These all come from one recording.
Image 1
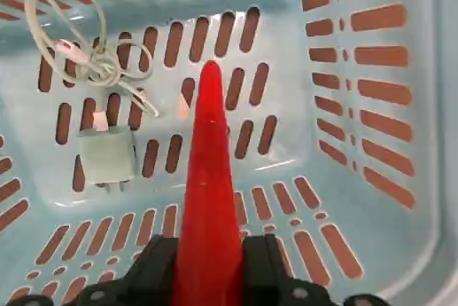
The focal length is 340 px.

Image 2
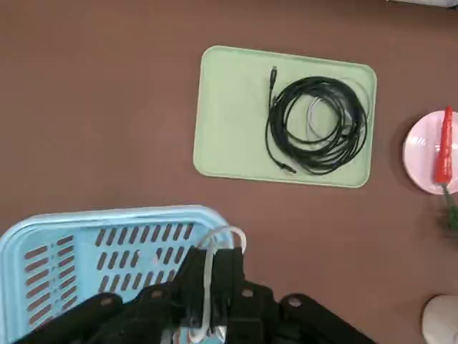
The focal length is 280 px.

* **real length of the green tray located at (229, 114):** 15.0 inches
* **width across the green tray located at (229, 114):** 10.7 inches
